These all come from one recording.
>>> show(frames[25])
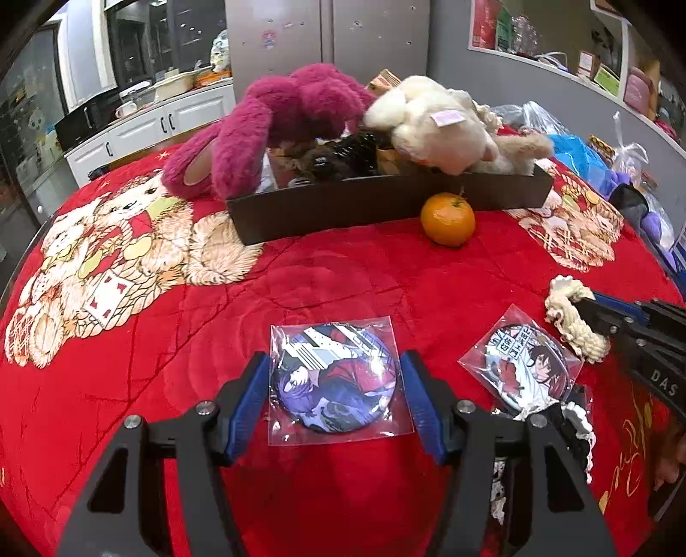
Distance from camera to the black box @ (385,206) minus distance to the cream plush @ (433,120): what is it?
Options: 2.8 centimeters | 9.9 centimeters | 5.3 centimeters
5.3 centimeters
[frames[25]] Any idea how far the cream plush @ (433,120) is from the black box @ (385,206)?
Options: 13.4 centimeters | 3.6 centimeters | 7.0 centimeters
7.0 centimeters
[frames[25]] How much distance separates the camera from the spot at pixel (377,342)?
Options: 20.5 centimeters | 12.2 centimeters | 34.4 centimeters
12.2 centimeters
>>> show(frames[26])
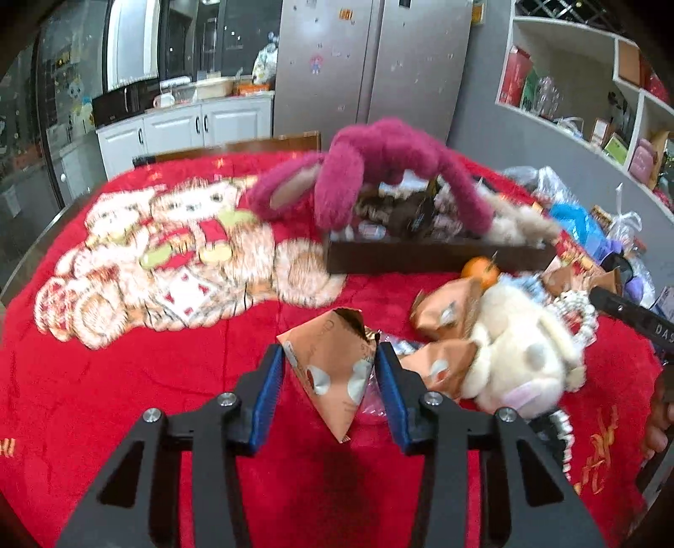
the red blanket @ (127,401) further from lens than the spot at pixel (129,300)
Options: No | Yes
No
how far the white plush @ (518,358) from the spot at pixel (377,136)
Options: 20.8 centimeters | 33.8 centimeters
20.8 centimeters
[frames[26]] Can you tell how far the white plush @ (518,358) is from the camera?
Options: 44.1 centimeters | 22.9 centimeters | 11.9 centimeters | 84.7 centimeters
11.9 centimeters
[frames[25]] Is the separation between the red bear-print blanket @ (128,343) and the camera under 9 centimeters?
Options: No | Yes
No
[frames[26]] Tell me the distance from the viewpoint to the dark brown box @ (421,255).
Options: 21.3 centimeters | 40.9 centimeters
21.3 centimeters
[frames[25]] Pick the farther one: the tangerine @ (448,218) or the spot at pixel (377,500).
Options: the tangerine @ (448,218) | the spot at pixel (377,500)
the tangerine @ (448,218)
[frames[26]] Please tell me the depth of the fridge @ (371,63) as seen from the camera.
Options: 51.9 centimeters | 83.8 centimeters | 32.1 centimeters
83.8 centimeters
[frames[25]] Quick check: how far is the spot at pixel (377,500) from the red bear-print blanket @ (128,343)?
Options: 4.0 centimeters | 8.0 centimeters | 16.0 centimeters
16.0 centimeters
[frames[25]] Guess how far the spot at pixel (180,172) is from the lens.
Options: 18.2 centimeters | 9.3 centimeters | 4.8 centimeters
18.2 centimeters
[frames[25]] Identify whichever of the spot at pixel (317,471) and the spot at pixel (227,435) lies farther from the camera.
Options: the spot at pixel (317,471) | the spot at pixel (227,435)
the spot at pixel (317,471)
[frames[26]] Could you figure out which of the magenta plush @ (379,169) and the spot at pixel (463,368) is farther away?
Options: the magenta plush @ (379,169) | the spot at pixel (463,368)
the magenta plush @ (379,169)
